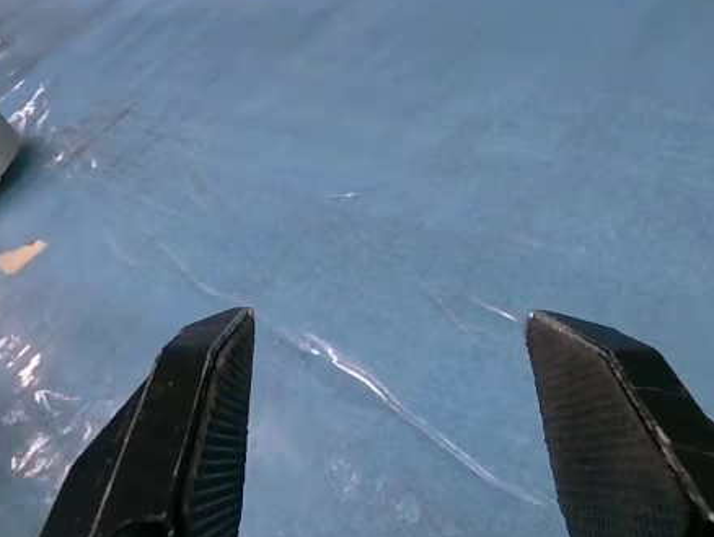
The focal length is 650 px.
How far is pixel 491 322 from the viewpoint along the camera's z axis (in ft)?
0.652

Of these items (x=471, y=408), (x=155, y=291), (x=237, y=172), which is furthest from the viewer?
(x=237, y=172)

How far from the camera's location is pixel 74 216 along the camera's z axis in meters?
0.329

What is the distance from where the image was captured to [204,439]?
2.69 inches

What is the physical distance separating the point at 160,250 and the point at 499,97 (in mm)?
162

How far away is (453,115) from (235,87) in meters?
0.147

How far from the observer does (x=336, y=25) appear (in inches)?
14.79

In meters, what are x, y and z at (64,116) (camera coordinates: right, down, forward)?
(-0.197, -0.102, 0.422)

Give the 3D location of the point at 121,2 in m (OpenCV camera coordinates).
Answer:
(-0.202, -0.229, 0.540)

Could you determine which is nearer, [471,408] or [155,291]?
[471,408]

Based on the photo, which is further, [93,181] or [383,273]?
[93,181]

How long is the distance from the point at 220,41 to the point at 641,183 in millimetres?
296

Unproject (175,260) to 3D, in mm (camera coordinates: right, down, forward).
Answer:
(-78, -3, 274)

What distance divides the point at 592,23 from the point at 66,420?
0.904ft

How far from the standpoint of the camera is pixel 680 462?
6.6 centimetres

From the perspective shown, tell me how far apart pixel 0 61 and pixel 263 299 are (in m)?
0.460

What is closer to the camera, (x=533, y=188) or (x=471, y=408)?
(x=471, y=408)

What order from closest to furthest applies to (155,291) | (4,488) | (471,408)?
1. (471,408)
2. (4,488)
3. (155,291)

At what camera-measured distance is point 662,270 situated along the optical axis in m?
0.192

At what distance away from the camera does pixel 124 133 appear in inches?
14.82

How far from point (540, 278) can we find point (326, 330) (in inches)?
2.79

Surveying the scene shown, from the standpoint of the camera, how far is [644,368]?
7.8 centimetres

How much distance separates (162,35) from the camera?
460 mm
